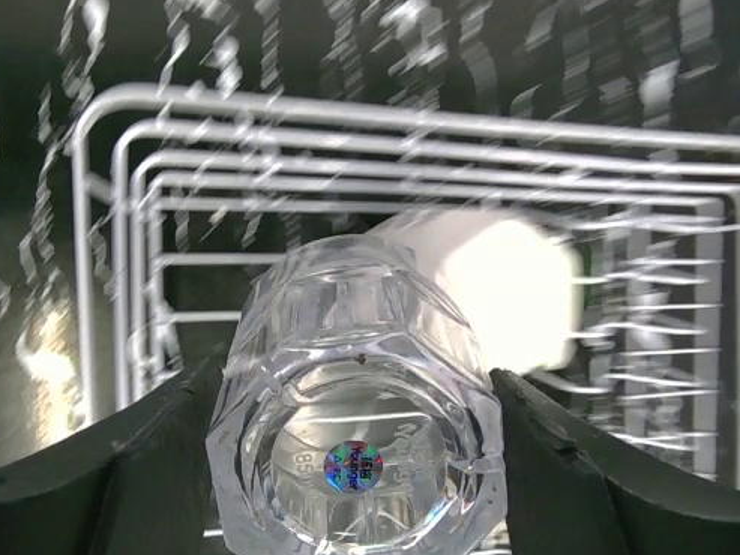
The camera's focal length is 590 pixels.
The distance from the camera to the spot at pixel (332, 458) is 5.0 inches.
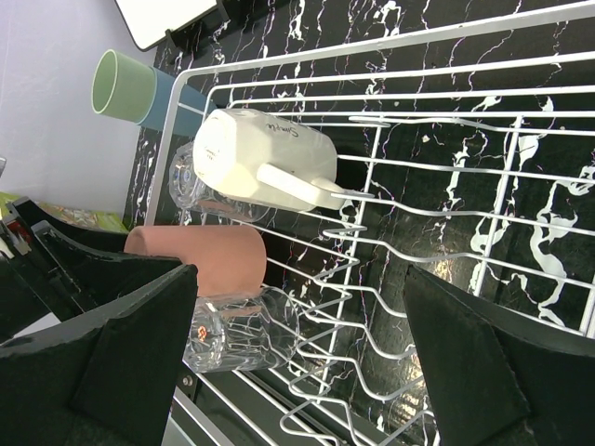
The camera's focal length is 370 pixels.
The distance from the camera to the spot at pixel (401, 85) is 13.2 inches.
